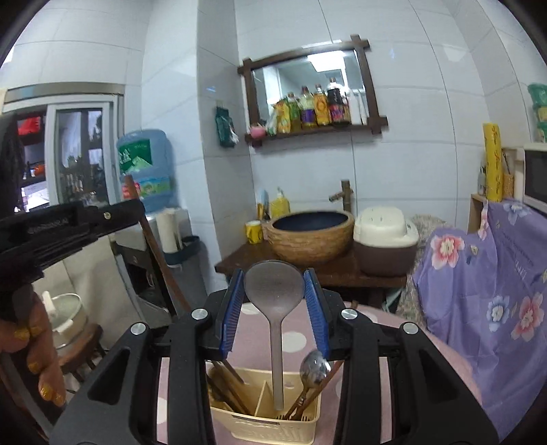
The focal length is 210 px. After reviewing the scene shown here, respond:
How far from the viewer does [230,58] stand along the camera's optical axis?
965 mm

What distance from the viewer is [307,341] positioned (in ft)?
1.401

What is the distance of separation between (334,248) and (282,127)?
65.6cm

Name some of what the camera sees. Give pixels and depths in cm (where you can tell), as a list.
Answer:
- metal spoon (313, 368): 18.7 cm
- pink dotted cloth (294, 342): 43.0 cm
- grey ladle (275, 291): 12.1 cm
- basin (311, 236): 73.5 cm
- cream utensil holder (267, 424)
- rice cooker (386, 240): 56.9 cm

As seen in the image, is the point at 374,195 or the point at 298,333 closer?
the point at 298,333

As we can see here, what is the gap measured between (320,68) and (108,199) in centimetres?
136.5

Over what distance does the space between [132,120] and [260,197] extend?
936 mm

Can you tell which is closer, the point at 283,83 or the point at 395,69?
the point at 395,69

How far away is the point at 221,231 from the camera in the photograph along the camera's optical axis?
0.982m

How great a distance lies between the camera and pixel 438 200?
0.853 m

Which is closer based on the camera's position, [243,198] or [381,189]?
[381,189]

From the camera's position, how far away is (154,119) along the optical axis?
0.923 m

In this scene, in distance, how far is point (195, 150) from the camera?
86.4 cm

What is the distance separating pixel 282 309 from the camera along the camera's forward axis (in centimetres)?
11.5

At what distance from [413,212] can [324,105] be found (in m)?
0.713

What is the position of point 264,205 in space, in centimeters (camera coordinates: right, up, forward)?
(-5.4, 8.9, 121.6)

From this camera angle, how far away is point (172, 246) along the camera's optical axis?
31.09 inches

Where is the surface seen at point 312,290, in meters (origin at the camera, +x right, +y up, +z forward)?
(0.019, -0.035, 0.102)
